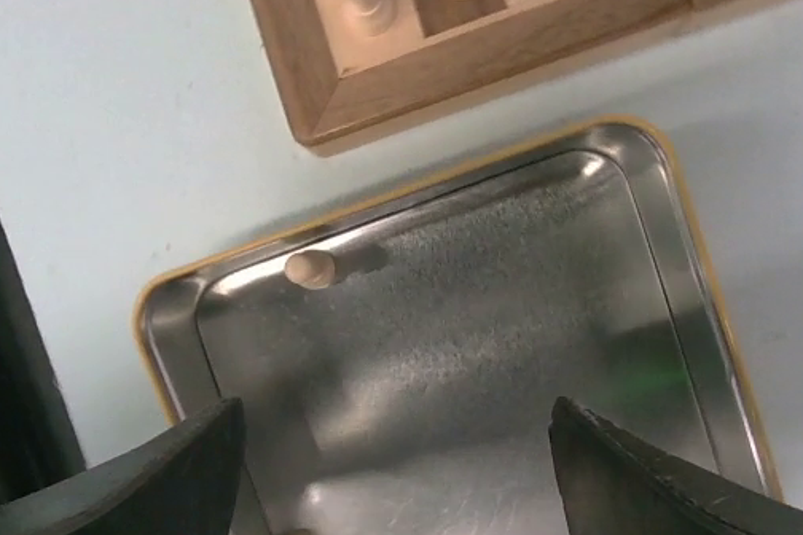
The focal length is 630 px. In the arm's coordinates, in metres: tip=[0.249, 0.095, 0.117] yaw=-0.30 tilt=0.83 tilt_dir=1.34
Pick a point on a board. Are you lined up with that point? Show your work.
Board: at (547, 16)
Spot straight below the gripper: (415, 369)
Gap right in the picture: about 0.046 m
Gap up in the picture: about 0.124 m
Picture right, in the arm's axes = (cos(yaw), sin(yaw)) = (cos(-0.30), sin(-0.30)) = (0.955, -0.296)
Picture up, in the arm's axes = (-sin(yaw), cos(yaw)) = (0.296, 0.955)
Move = gap right * picture right + gap up * picture up = 0.046 * (0.955, -0.296) + 0.124 * (0.296, 0.955) = (0.081, 0.105) m
Goal = tip + move = (0.249, 0.095) + (0.081, 0.105) = (0.330, 0.200) m
Distance to move = sqrt(0.081^2 + 0.105^2) = 0.133 m
Lined up (within 0.02 m)? 0.133 >= 0.02, so no
